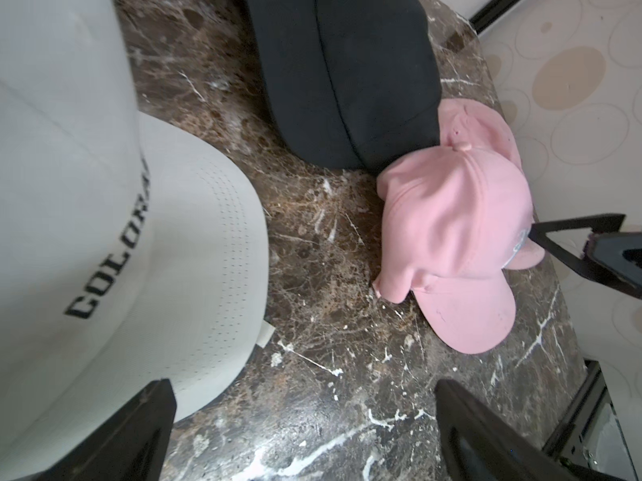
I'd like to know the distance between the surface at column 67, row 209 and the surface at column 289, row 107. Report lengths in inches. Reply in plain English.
The vector from the surface at column 67, row 209 to the surface at column 289, row 107 has a length of 6.6 inches.

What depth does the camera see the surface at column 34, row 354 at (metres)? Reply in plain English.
The depth of the surface at column 34, row 354 is 0.088 metres.

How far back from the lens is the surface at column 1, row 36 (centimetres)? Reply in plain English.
Along the camera's viewing axis, the surface at column 1, row 36 is 5.9 centimetres out.

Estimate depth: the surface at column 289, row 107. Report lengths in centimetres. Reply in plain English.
The depth of the surface at column 289, row 107 is 20.9 centimetres.

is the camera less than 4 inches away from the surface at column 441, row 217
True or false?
false

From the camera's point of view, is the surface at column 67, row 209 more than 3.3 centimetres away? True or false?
true

